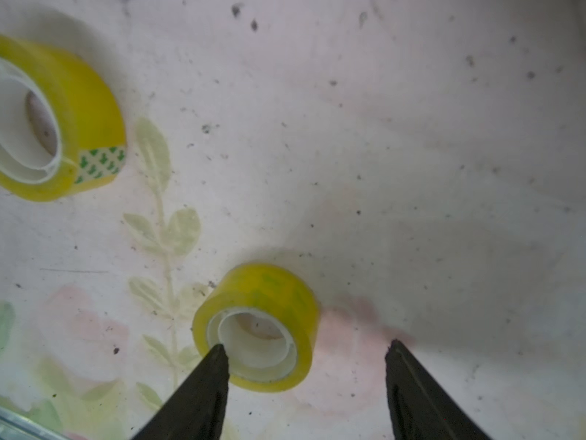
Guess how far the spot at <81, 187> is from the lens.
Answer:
3.6 in from the camera.
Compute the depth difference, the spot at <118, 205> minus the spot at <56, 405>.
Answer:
Estimated -2.7 in.
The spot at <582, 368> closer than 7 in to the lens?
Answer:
Yes
